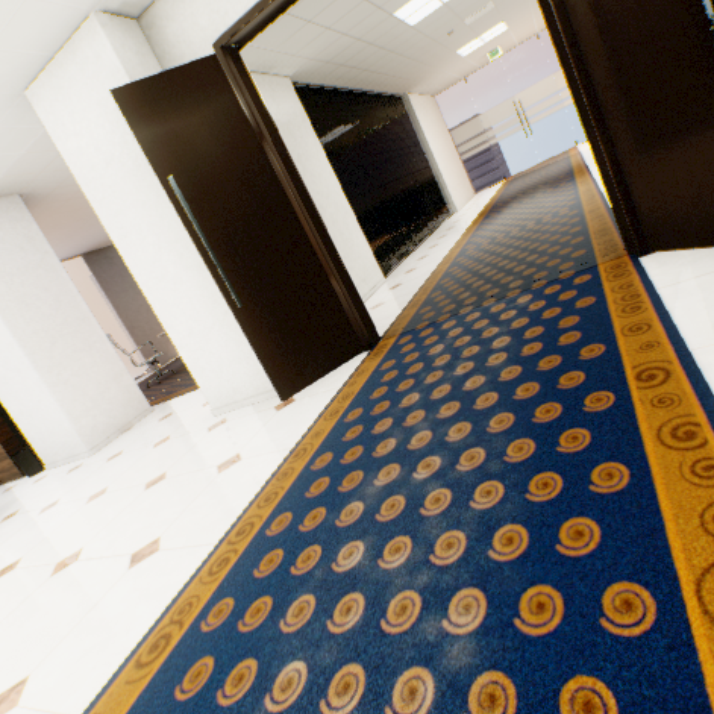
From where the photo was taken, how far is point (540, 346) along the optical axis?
2.49 metres

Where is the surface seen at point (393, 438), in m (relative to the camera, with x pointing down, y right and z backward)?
(0.38, 0.17, -2.29)

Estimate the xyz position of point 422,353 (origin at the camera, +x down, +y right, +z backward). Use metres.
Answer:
(-0.02, 0.42, -3.23)

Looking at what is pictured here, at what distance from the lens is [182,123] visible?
3.29 meters

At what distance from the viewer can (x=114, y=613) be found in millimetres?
2012

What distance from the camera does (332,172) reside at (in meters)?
6.57

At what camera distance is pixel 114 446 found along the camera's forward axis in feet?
17.1

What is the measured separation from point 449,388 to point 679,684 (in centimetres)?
167

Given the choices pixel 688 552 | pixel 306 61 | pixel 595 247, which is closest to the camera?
pixel 688 552

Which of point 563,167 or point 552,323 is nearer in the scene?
point 552,323

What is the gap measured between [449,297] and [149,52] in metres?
3.05

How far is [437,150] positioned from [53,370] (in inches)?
404

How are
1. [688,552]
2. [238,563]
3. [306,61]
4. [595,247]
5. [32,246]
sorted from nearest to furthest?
1. [688,552]
2. [238,563]
3. [595,247]
4. [32,246]
5. [306,61]

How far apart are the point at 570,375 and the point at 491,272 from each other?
2.52 meters

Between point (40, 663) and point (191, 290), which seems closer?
point (40, 663)

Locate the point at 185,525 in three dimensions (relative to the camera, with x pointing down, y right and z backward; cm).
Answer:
(87, -89, -249)

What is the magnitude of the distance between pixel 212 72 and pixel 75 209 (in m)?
4.93

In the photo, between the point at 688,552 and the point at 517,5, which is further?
the point at 517,5

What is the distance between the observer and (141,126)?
3.18 m

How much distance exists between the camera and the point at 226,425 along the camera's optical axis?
3.89 metres

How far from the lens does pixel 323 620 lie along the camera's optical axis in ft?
4.69

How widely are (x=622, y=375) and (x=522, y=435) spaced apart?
461 millimetres

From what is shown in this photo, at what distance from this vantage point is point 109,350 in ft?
19.2
